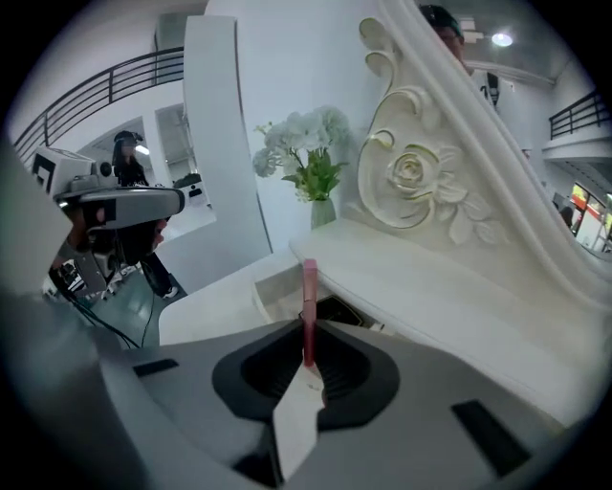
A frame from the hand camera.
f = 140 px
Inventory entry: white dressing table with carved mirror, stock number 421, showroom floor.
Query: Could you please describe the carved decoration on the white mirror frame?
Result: The frame is carved with a raised rose, leaves and curling scrolls.
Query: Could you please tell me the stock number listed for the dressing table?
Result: The stock number listed for the dressing table is 421.
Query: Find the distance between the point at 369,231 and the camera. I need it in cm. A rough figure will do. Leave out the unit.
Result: 22
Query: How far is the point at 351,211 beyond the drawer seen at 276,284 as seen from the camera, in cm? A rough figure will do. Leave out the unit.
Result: 4
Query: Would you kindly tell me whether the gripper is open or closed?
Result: It looks closed.
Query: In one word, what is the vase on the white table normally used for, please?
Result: Flowers
